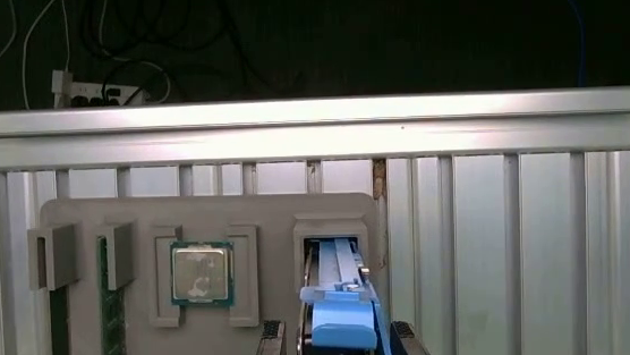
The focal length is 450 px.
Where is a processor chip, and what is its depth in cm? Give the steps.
Position in the image: (202, 264)
Edges: (201, 243), (201, 303)
Span in the image = 303 - 243 = 60 px
Real span: about 3.5 cm
Distance = focal length * real span / span in the image = 450 * 3.5 / 60 = 26.2 cm
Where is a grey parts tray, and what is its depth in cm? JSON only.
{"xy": [163, 336], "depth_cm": 27.3}
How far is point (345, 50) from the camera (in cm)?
109.5
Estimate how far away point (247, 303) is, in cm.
26.1
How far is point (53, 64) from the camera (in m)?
1.14
